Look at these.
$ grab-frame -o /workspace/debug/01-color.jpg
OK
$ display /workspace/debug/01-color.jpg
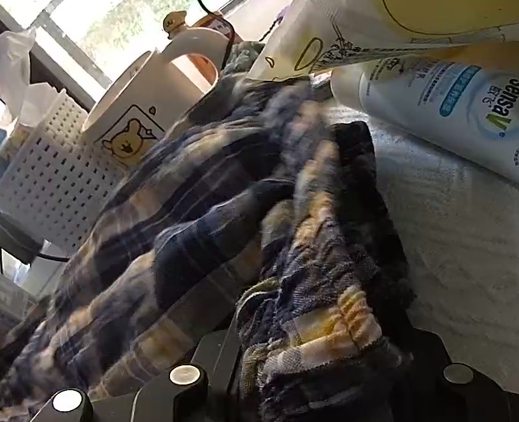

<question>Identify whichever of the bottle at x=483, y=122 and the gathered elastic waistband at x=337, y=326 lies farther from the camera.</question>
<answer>the bottle</answer>
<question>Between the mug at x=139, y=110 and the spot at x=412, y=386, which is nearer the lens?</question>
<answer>the spot at x=412, y=386</answer>
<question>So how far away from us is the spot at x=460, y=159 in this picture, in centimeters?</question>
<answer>14.6 cm</answer>
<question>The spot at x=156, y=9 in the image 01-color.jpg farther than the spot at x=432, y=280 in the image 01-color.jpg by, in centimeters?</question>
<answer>146.1 cm</answer>
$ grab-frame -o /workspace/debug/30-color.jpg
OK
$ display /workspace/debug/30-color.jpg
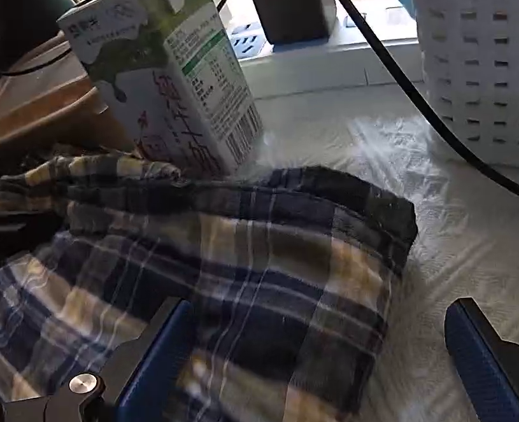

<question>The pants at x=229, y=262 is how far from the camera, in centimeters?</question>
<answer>11.9 cm</answer>
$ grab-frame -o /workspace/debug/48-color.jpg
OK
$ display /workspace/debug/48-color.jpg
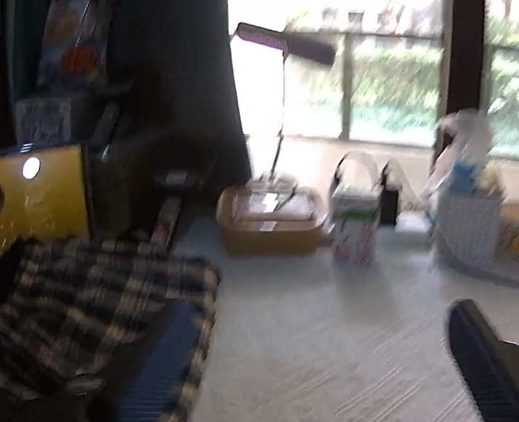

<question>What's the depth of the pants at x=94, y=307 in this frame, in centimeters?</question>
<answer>37.3 cm</answer>
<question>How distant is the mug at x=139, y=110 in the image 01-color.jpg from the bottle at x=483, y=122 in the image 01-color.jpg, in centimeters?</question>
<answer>22.9 cm</answer>
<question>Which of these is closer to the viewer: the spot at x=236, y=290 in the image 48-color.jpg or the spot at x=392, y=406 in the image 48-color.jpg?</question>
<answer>the spot at x=392, y=406 in the image 48-color.jpg</answer>
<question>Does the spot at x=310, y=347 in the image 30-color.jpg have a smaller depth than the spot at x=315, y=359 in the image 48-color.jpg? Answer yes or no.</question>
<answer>yes</answer>
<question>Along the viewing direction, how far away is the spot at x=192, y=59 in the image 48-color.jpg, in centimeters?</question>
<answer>59.3 cm</answer>
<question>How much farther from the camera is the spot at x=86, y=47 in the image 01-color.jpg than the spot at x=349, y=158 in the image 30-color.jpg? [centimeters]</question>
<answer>140.4 cm</answer>
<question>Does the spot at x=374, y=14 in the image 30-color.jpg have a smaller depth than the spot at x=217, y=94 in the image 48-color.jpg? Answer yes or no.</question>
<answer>yes</answer>
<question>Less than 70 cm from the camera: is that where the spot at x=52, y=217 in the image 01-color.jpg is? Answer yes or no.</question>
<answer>yes</answer>
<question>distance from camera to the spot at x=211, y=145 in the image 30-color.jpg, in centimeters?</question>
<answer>18.3 cm</answer>
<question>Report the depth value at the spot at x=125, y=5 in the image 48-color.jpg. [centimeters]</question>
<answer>67.4 cm</answer>
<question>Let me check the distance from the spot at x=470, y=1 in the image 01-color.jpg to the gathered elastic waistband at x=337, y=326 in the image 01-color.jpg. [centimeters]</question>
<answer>9.4 cm</answer>
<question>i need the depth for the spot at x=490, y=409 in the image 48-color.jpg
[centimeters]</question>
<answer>7.5 cm</answer>
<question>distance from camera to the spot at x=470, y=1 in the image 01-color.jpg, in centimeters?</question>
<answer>8.8 cm</answer>
